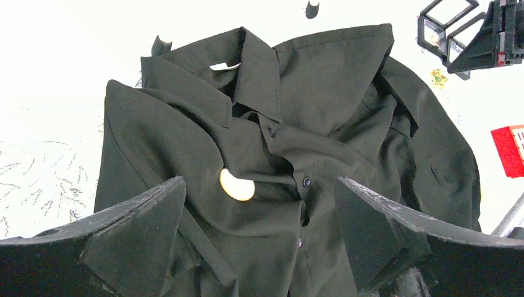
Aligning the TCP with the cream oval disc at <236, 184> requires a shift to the left.
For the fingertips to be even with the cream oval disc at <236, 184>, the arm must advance 7.3 cm.
